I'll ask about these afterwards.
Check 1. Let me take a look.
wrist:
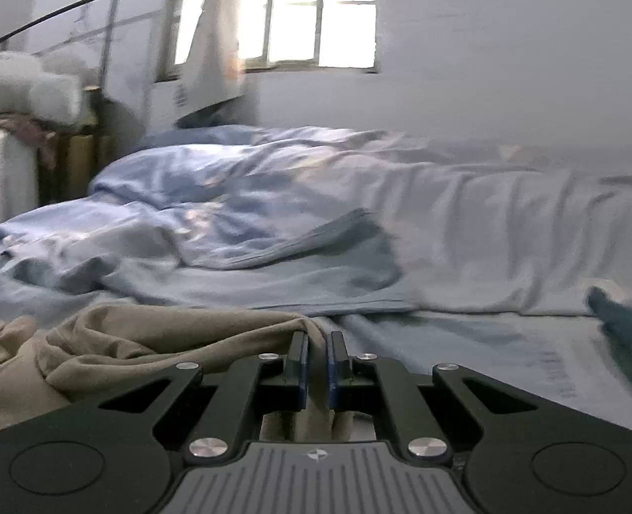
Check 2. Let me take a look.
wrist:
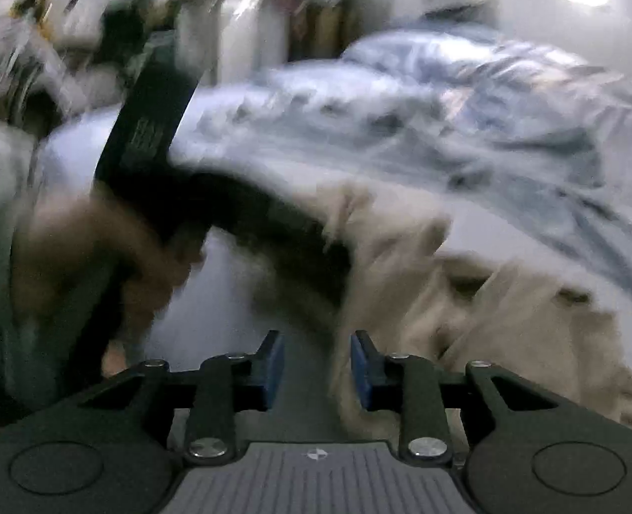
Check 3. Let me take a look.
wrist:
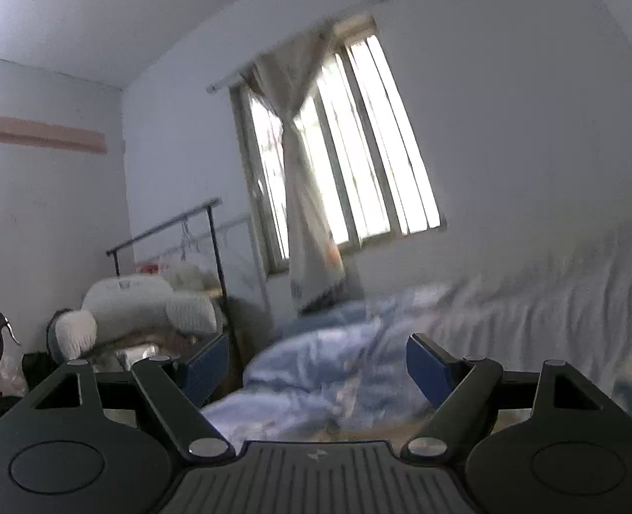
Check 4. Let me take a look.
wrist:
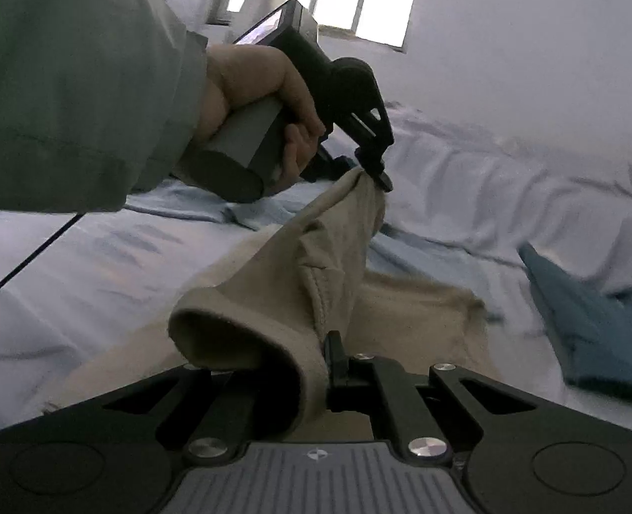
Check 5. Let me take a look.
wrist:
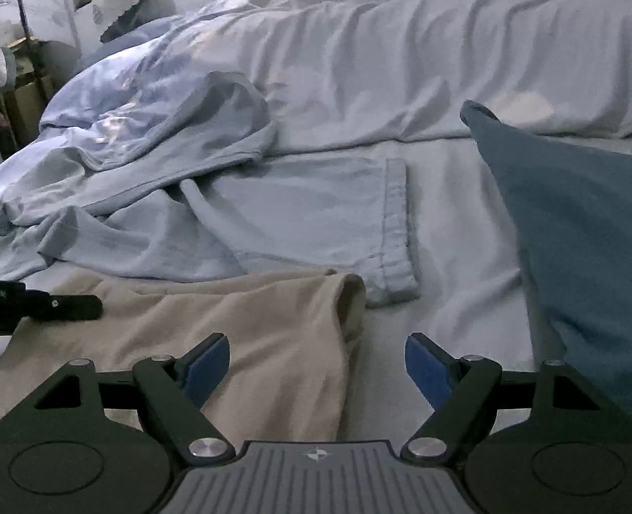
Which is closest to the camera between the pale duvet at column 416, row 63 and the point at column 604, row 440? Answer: point at column 604, row 440
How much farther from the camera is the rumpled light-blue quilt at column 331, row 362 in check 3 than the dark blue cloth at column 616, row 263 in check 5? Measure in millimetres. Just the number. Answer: 1039
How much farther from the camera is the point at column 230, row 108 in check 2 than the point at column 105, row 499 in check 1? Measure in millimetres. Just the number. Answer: 602
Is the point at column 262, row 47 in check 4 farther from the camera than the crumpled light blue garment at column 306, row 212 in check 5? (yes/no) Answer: No.
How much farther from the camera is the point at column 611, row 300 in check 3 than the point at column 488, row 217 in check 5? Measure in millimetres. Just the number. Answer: 436
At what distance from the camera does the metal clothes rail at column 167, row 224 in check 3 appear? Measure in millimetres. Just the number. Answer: 1963
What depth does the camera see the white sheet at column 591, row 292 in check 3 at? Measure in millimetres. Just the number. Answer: 819
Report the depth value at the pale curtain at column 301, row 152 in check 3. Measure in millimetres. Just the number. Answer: 1714
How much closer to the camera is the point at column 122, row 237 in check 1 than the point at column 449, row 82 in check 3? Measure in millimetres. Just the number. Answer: 888
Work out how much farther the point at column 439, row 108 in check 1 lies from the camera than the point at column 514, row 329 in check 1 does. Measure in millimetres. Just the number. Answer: 734
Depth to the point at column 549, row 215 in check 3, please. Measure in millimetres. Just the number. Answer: 1255
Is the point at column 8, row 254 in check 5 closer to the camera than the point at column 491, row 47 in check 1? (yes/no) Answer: Yes.
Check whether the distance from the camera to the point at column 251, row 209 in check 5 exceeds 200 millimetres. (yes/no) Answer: Yes.
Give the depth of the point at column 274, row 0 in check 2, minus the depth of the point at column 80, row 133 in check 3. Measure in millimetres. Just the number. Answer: -1038
